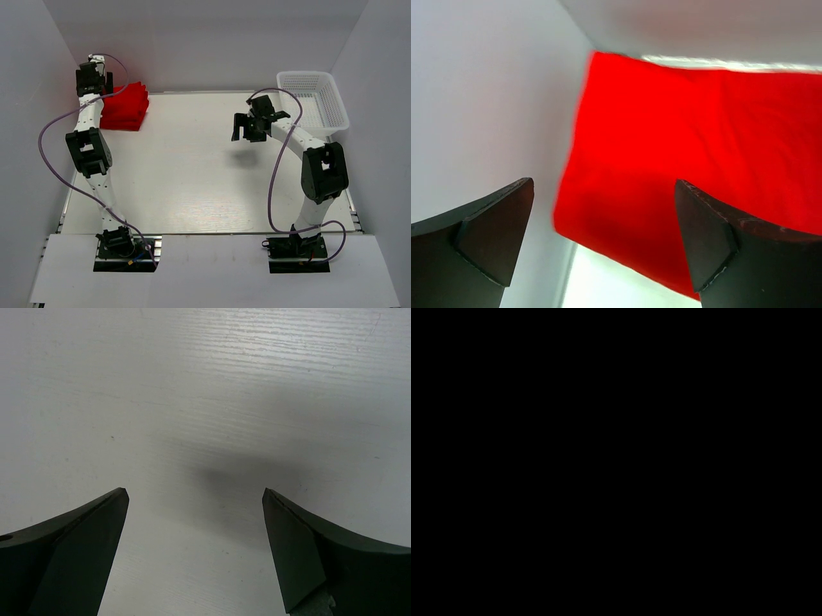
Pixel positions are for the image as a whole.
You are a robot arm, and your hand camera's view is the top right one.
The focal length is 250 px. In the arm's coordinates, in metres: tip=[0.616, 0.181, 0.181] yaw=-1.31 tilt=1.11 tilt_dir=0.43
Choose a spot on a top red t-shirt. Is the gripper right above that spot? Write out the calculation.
Top red t-shirt: at (694, 141)
Where the gripper would land: (645, 195)
Gap right in the image ≈ 0.054 m
Gap up in the image ≈ 0.055 m
Image right, in the arm's axes = (cos(yaw), sin(yaw)) = (cos(-1.31), sin(-1.31)) = (0.258, -0.966)
Image up, in the arm's axes = (-sin(yaw), cos(yaw)) = (0.966, 0.258)
Move = gap right * image right + gap up * image up = 0.054 * (0.258, -0.966) + 0.055 * (0.966, 0.258) = (0.067, -0.038) m
Goal = tip + move = (0.616, 0.181) + (0.067, -0.038) = (0.683, 0.143) m
Distance to move = sqrt(0.067^2 + (-0.038)^2) = 0.077 m
Lined up (within 0.02 m)? 0.077 >= 0.02, so no
